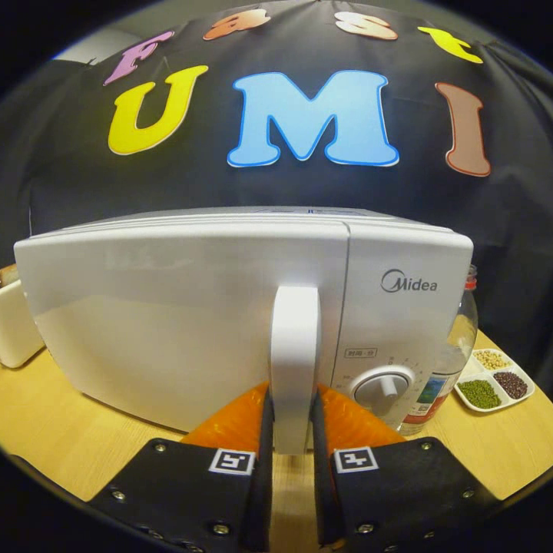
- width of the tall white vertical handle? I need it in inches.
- 0.8 in
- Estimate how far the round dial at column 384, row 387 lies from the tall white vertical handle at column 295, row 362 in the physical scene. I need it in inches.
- 2.6 in
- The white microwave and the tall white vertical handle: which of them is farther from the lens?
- the white microwave
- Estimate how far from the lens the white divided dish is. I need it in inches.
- 9.6 in
